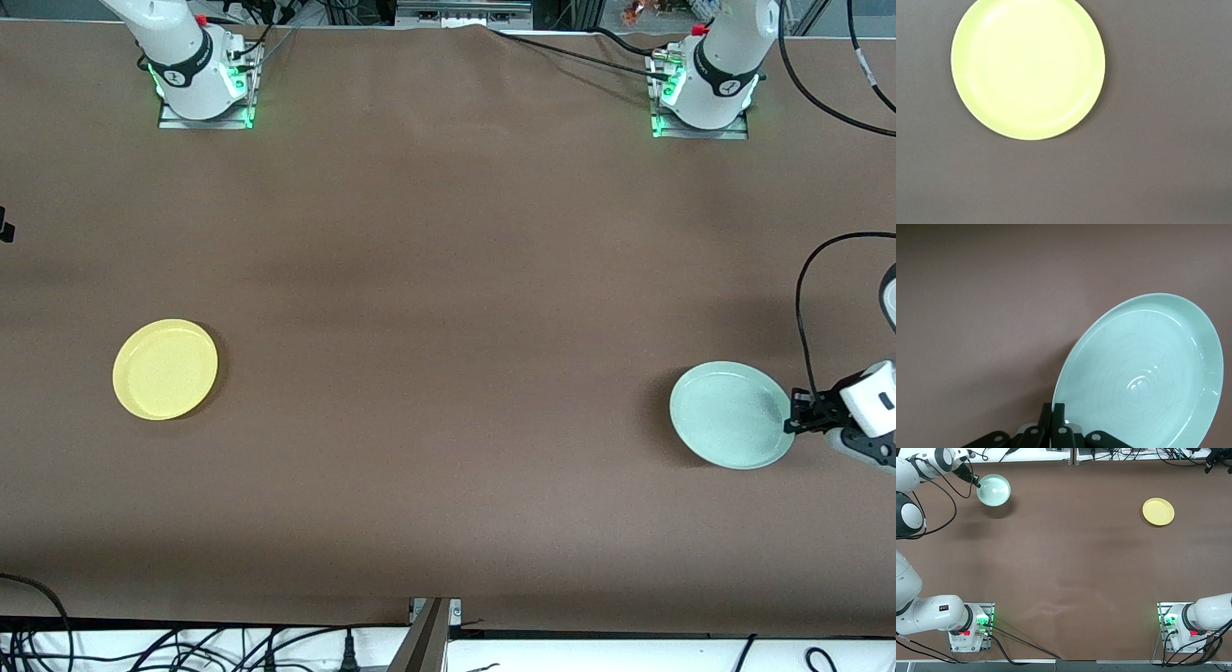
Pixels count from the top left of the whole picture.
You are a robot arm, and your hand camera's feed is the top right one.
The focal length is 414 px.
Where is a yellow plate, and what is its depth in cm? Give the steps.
Position in the image: (1029, 60)
Opposite edges: (950, 61), (1105, 61)
Size in the image = 1105 − 950 = 155 px
Real size ≈ 18.6 cm
Distance = focal length × real size / size in the image = 414 × 18.6 / 155 = 49.7 cm
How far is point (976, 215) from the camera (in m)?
0.56
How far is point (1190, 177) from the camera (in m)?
0.53
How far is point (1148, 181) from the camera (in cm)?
53.4
